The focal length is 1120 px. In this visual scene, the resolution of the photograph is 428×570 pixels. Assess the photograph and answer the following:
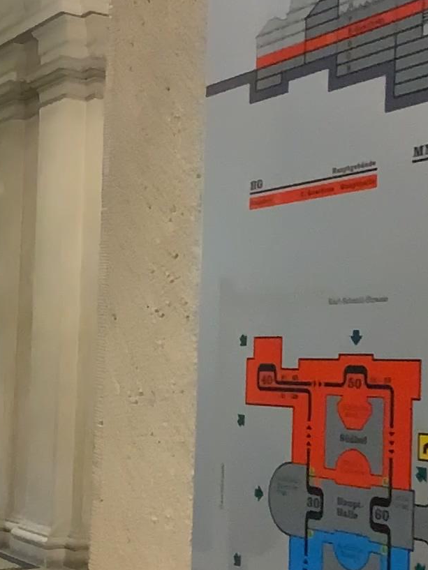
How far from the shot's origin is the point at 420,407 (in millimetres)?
726

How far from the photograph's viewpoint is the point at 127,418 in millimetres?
1059

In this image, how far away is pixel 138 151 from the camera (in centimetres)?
108

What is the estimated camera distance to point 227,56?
37.3 inches

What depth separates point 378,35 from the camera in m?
0.79

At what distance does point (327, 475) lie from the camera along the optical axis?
2.63 ft

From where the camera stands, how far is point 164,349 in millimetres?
1013

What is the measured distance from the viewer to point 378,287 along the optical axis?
30.3 inches

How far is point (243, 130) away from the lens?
915 mm
